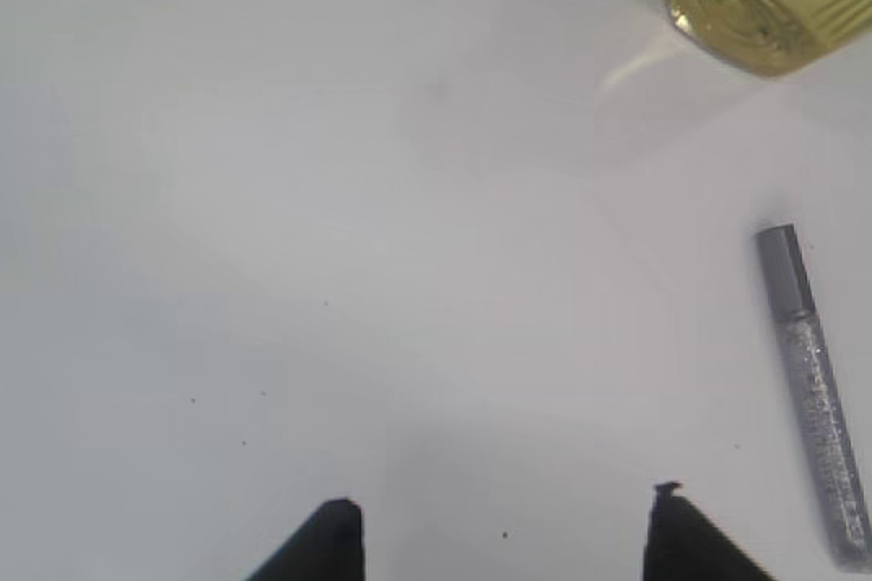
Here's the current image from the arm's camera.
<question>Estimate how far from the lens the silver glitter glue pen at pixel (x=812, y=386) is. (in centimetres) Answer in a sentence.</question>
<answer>The z-distance from the camera to the silver glitter glue pen at pixel (x=812, y=386) is 28.0 cm.</answer>
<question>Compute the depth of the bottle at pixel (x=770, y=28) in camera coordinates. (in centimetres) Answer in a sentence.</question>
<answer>The estimated depth of the bottle at pixel (x=770, y=28) from the camera is 25.7 cm.</answer>
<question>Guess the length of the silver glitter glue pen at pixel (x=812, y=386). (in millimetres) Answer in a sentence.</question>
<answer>Physically, the silver glitter glue pen at pixel (x=812, y=386) is about 124 mm in length.</answer>
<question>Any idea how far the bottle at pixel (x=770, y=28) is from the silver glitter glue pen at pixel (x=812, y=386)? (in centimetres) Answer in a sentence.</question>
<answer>A straight line from the bottle at pixel (x=770, y=28) to the silver glitter glue pen at pixel (x=812, y=386) would be 12.0 cm long.</answer>
